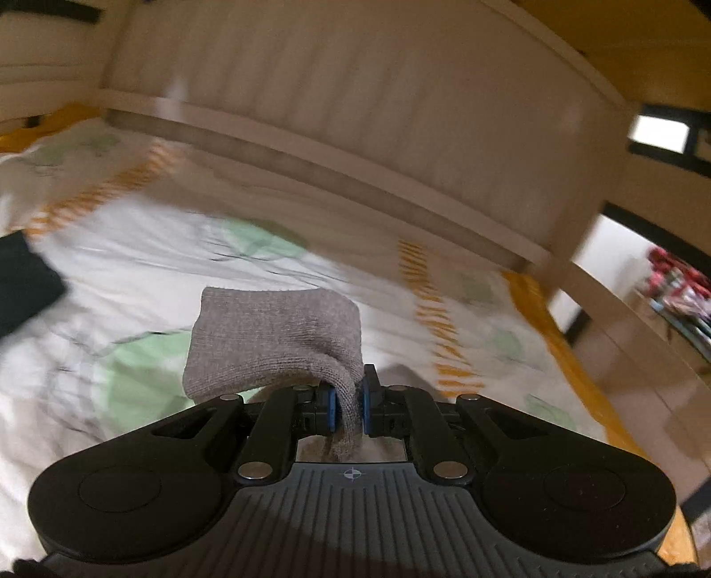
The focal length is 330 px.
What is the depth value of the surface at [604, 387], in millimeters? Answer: 743 millimeters
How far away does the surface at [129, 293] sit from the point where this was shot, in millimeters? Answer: 425 millimeters
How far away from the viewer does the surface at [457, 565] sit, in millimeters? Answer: 36 millimeters
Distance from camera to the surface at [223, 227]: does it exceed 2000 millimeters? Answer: No
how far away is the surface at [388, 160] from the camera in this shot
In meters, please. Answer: 1.009 meters
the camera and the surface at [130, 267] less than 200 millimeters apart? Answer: No
